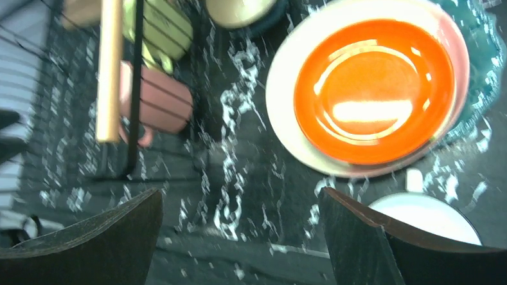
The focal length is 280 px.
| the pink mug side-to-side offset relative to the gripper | Left by 10cm |
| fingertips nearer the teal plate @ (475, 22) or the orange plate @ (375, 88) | The orange plate |
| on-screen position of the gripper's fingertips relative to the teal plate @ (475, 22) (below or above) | Below |
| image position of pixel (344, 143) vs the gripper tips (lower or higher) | Higher |
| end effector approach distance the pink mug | 22cm |
